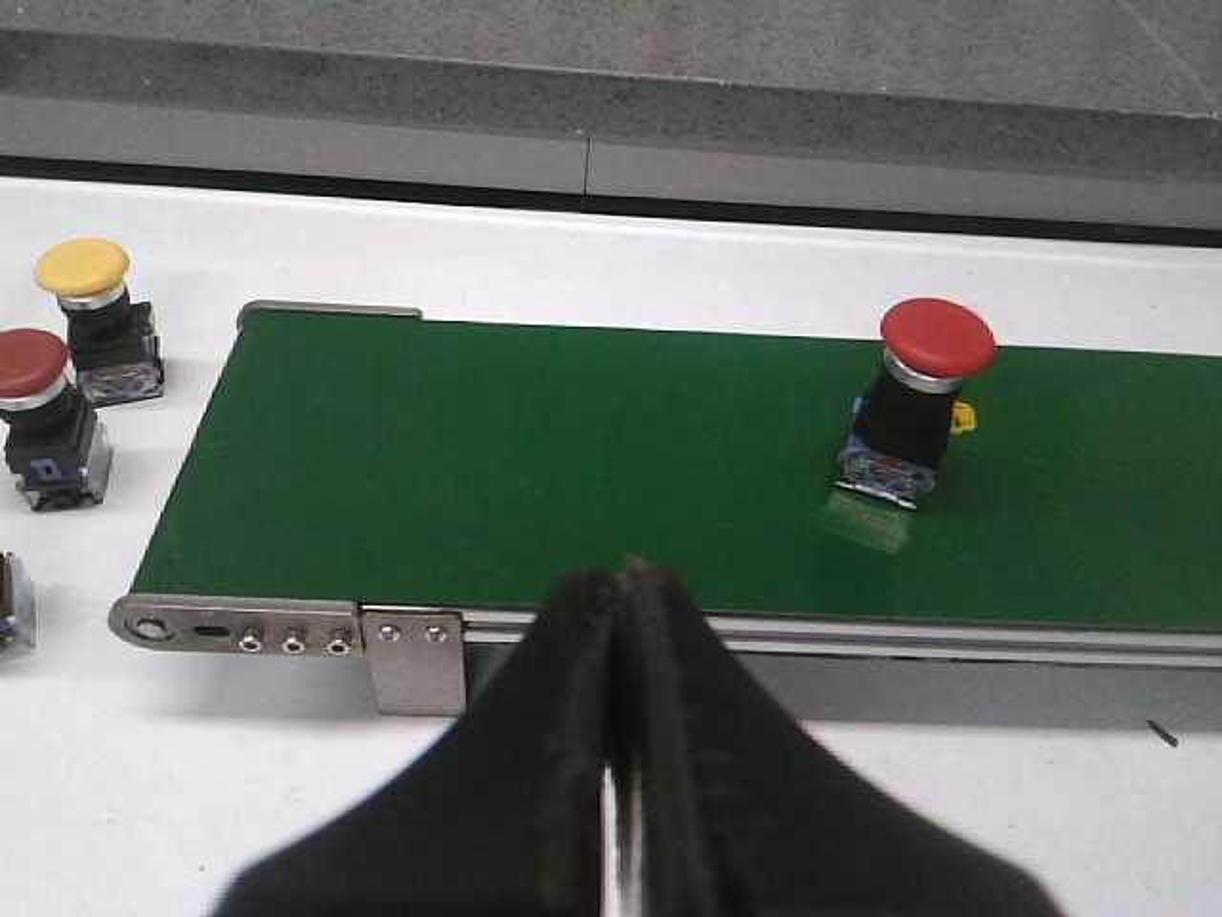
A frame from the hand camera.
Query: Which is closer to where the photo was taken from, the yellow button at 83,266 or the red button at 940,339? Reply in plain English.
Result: The red button sits closer.
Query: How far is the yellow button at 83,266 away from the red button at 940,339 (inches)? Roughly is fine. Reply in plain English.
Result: roughly 14 inches
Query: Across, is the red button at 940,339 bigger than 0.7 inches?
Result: Yes.
